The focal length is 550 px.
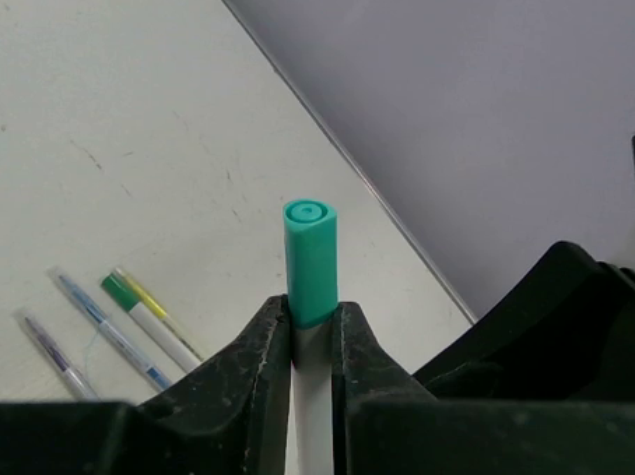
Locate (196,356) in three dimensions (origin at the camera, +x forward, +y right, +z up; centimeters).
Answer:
(42.7, -9.4, -9.3)

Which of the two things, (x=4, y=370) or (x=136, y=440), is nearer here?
(x=136, y=440)

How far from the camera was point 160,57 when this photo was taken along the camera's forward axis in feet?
1.849

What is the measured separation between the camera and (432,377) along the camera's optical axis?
0.637ft

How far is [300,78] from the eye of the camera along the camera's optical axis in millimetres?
716

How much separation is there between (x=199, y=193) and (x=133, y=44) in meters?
0.173

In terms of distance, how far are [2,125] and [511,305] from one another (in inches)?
16.14

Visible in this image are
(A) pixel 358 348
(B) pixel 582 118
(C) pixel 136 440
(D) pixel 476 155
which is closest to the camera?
(C) pixel 136 440

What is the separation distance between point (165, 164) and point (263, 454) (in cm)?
45.0

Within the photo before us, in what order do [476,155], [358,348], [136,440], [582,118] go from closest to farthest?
[136,440]
[358,348]
[582,118]
[476,155]

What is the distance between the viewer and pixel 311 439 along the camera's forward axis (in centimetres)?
15.7

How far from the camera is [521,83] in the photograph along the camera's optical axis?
22.42 inches

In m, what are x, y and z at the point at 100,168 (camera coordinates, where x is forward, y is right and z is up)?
(0.465, -0.182, 0.058)

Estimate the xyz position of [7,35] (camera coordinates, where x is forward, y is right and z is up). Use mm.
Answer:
(474, -263, 171)

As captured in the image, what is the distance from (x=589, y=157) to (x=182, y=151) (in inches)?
16.20

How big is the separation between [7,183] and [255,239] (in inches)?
8.21

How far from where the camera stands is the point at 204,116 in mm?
562

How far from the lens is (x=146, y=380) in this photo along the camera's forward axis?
0.404m

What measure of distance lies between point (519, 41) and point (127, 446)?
1.968ft

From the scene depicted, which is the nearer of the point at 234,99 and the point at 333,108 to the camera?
the point at 234,99

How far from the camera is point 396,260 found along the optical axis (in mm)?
630

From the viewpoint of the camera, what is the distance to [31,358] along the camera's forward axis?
1.205 feet

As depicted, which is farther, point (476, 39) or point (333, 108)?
point (333, 108)
